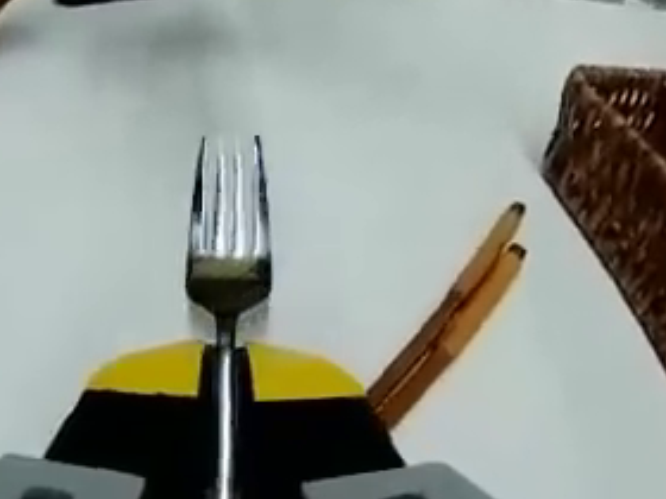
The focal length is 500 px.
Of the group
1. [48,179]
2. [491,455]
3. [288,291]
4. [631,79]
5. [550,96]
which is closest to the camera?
[491,455]

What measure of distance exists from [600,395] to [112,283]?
171 millimetres

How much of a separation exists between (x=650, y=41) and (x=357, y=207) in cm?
45.6

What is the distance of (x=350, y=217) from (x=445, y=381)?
0.079m

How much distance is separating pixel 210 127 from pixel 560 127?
0.558 ft

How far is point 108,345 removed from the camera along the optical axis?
14.5 centimetres

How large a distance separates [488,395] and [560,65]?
292mm

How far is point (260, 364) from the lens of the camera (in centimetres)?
10.7

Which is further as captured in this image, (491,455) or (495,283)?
(495,283)

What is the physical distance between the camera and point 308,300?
0.560 ft

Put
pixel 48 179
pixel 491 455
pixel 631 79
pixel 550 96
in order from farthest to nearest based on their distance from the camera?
pixel 550 96 > pixel 631 79 > pixel 48 179 > pixel 491 455

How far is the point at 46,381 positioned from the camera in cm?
13.1

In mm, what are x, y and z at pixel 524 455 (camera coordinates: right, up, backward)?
(60, -64, -137)

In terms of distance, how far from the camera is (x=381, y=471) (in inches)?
2.98

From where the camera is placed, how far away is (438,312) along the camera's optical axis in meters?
0.167

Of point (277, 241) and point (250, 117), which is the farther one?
point (250, 117)

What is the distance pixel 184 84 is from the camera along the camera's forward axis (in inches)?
10.34

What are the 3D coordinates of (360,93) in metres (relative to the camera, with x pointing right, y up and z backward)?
(0.017, 0.086, -0.275)

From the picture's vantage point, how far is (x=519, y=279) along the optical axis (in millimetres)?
187

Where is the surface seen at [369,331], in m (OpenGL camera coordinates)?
(0.013, -0.027, -0.165)

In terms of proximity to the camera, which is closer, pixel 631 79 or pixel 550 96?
pixel 631 79

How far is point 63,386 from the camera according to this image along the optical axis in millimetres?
131

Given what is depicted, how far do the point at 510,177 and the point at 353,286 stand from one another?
10.6 cm
